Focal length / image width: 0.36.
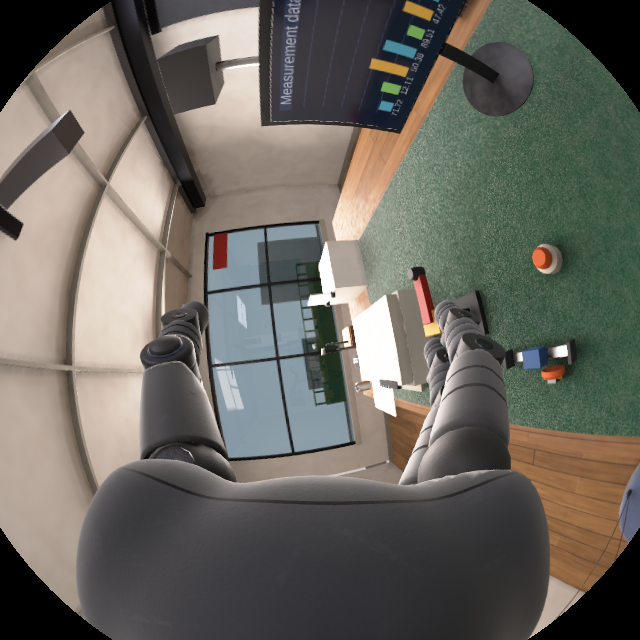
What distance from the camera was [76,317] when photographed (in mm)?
1026

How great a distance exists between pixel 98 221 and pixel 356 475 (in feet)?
15.401

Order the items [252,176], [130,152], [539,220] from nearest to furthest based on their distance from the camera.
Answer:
[539,220]
[130,152]
[252,176]

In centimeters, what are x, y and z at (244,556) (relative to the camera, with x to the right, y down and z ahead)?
(-0.9, 2.7, 1.5)

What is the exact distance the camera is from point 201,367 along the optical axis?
10.642 ft

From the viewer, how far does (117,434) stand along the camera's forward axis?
124.7cm

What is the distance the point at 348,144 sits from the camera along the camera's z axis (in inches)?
125.76

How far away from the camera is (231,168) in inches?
130.32

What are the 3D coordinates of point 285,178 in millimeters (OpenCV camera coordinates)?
(-676, -2771, 3882)

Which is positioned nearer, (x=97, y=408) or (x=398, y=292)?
(x=398, y=292)

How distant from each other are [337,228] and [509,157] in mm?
2136

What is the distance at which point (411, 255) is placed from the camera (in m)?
1.106

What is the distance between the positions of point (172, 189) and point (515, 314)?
13.808 feet

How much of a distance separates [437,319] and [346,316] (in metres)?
3.575

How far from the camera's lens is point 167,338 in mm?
87

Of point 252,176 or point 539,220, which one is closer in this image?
point 539,220

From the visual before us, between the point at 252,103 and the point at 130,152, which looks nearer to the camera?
the point at 130,152

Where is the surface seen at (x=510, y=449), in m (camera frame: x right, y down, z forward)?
(1.414, 0.962, 1.093)

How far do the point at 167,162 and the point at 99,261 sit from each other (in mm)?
2046

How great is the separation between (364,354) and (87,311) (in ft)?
7.124

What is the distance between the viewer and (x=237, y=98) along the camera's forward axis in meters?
1.964

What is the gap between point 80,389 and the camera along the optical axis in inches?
37.94

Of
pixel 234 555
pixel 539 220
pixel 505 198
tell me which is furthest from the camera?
pixel 505 198
